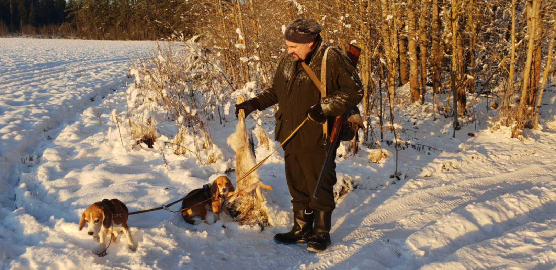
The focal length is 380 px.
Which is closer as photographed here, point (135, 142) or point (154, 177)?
point (154, 177)

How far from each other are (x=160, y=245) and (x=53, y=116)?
674 centimetres

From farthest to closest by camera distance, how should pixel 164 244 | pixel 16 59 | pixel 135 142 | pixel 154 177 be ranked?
pixel 16 59 > pixel 135 142 > pixel 154 177 > pixel 164 244

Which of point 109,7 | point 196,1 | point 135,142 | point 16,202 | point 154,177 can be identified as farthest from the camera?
point 109,7

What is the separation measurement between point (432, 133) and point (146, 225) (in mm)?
6011

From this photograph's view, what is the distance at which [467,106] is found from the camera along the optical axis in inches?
325

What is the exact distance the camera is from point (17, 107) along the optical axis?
341 inches

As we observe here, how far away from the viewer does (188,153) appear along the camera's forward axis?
588 cm

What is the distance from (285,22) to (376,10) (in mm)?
2960

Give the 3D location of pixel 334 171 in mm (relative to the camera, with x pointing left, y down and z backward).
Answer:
(-505, 329, -3463)

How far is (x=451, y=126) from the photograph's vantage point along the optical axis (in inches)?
327

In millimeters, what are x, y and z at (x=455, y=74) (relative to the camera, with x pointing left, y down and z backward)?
(-3666, -1246, -8064)

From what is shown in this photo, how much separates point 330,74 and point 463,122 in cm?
634

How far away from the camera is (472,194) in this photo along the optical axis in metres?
4.76

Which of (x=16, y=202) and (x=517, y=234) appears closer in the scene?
(x=517, y=234)

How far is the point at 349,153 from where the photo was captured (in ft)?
19.5

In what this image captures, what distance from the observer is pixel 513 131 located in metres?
7.21

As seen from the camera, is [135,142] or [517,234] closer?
[517,234]

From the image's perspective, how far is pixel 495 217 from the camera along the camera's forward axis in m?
3.88

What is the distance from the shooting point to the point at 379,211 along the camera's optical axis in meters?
4.43

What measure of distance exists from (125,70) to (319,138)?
1752cm

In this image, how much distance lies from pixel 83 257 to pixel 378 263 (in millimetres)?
2387

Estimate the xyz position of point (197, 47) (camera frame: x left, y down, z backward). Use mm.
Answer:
(1641, -1770, -7618)
